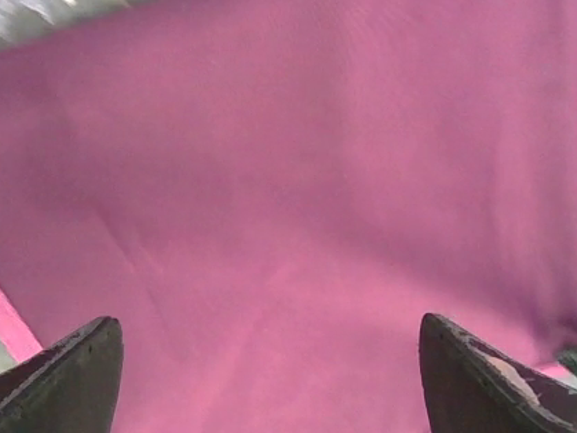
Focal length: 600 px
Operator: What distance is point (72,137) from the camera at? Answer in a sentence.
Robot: From where the picture was taken, point (72,137) is about 174 mm away.
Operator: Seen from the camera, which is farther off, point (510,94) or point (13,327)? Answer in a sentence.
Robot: Of point (510,94) and point (13,327), the one with the larger depth is point (510,94).
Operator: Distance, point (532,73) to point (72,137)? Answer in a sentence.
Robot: The segment joining point (532,73) and point (72,137) has a length of 189 mm.
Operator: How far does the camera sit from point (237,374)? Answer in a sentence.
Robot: The distance from the camera to point (237,374) is 228 mm.
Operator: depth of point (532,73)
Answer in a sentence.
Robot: Point (532,73) appears at a camera distance of 257 mm.
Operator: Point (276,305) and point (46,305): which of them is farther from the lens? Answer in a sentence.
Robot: Of point (276,305) and point (46,305), the one farther from the camera is point (276,305).
